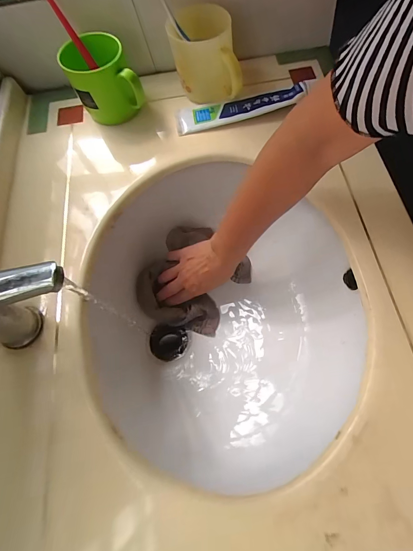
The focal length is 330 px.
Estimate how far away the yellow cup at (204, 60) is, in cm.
47.8
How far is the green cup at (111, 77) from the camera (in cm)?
47.3
